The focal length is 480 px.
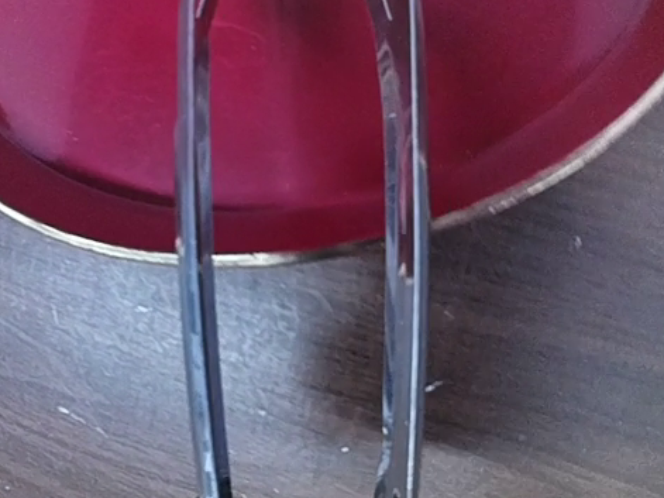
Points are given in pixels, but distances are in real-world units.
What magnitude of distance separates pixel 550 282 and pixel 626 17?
7.9 centimetres

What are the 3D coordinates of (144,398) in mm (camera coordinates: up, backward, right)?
(-48, -141, -60)

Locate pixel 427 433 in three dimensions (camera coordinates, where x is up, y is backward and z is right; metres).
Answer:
(-0.054, -0.132, 0.029)

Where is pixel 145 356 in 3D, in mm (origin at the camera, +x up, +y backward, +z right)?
(-33, -139, -58)

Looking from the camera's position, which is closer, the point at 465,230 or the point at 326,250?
the point at 326,250

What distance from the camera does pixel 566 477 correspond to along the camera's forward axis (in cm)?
12.9

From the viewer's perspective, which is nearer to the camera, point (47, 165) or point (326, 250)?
point (326, 250)

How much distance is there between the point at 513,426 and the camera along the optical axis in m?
0.129

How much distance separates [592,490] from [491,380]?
59 mm

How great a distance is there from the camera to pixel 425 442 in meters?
0.133

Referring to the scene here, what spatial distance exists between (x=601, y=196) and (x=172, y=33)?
0.128 m

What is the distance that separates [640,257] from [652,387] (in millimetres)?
42

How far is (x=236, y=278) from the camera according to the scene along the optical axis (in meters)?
0.132

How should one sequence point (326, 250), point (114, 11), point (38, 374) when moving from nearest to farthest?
1. point (326, 250)
2. point (114, 11)
3. point (38, 374)

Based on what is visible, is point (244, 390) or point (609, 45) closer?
point (609, 45)

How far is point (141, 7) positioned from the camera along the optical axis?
4.80 inches

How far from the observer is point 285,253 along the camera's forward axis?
4.01 inches

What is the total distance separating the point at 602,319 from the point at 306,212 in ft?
0.293

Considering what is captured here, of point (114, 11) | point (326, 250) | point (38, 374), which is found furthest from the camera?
point (38, 374)

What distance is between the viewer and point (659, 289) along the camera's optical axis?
11.9 centimetres

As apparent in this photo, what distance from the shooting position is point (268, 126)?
123 mm

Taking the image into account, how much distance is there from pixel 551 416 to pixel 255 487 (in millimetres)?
96

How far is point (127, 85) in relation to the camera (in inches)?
4.94
